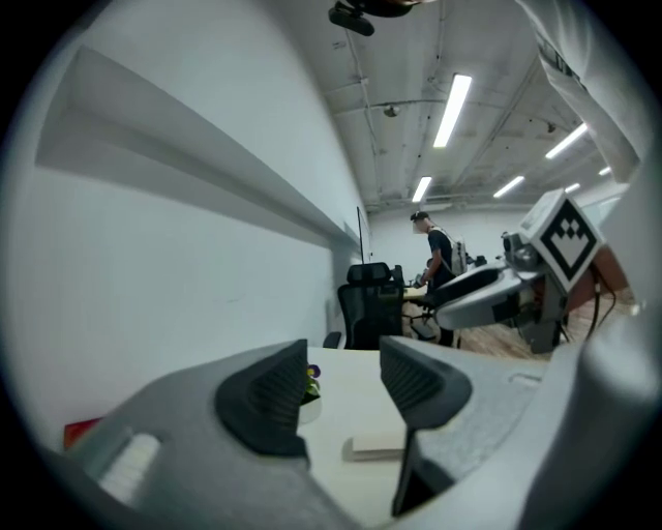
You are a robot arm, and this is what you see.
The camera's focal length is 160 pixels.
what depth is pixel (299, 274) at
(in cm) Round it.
approximately 86 cm
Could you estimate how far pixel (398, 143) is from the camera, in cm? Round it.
approximately 202 cm
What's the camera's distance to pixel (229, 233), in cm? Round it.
approximately 45 cm
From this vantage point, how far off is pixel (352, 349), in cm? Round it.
approximately 102 cm
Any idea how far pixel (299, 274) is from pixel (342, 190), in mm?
approximately 1049 mm
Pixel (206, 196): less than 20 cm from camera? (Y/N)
N
